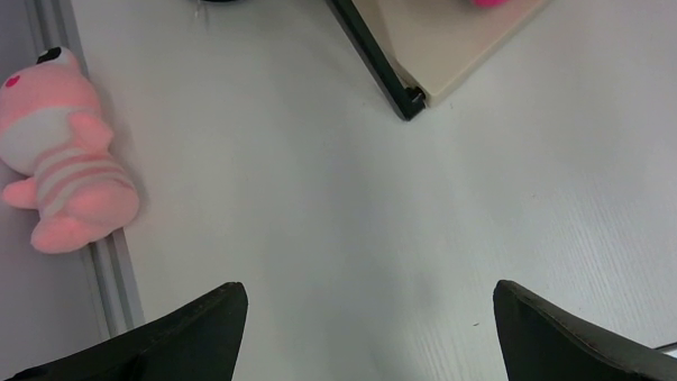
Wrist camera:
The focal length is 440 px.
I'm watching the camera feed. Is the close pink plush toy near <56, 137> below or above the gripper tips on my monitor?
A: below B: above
B
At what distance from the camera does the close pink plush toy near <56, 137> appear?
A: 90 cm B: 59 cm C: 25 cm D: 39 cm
D
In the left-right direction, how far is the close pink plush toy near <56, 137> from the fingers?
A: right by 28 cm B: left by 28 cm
B
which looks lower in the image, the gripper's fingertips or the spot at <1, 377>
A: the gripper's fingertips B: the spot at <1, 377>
B
